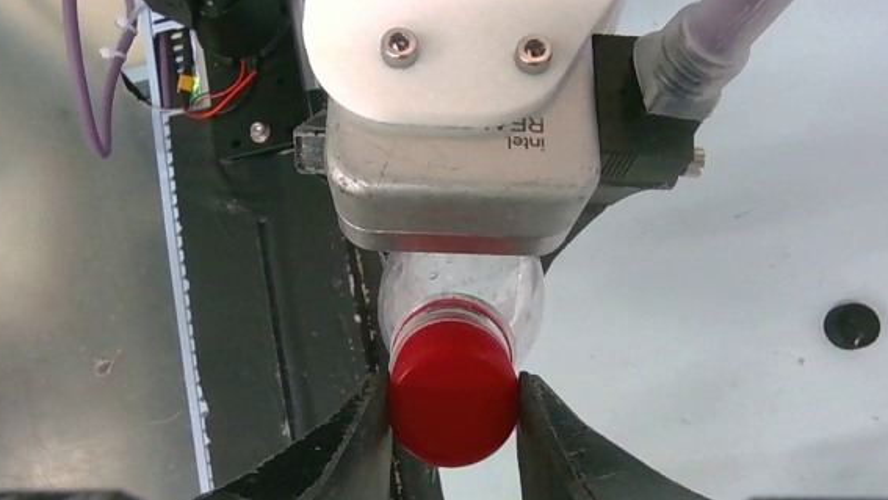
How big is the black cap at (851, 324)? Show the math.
Physical size ~ 3.1 cm
Endpoints: (851, 301), (851, 350)
Apparent size = 350 - 301 = 49 px
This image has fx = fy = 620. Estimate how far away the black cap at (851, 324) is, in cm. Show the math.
Depth = focal length * physical size / apparent size = 620 * 3.1 / 49 = 39.2 cm
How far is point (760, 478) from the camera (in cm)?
38.8
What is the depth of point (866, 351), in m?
0.394
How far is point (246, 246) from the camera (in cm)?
43.2
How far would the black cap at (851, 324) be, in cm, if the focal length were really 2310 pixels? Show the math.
Depth = focal length * physical size / apparent size = 2310 * 3.1 / 49 = 146.1 cm
